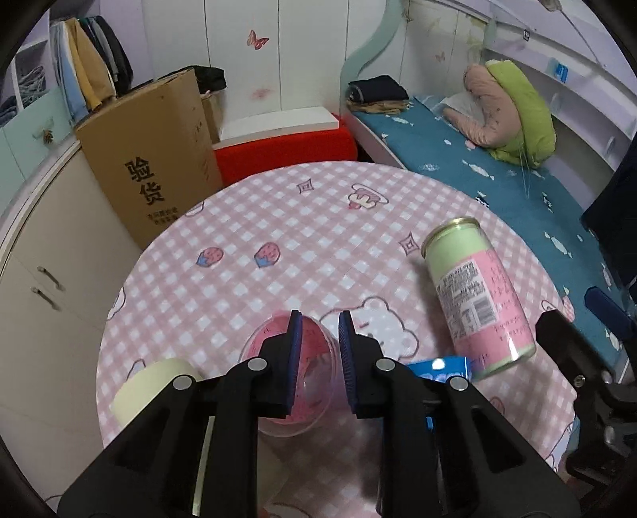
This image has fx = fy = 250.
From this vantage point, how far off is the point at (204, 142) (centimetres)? About 86.4 cm.
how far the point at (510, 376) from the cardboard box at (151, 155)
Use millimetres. My estimate is 1032 mm.
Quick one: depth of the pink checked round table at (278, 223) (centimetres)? Roughly 27.8 cm from the viewpoint.
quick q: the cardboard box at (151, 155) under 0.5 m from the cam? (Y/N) N.
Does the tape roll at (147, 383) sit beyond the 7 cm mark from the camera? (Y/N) Y.
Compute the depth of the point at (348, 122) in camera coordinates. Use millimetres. It's roughly 1299 mm from the lens.
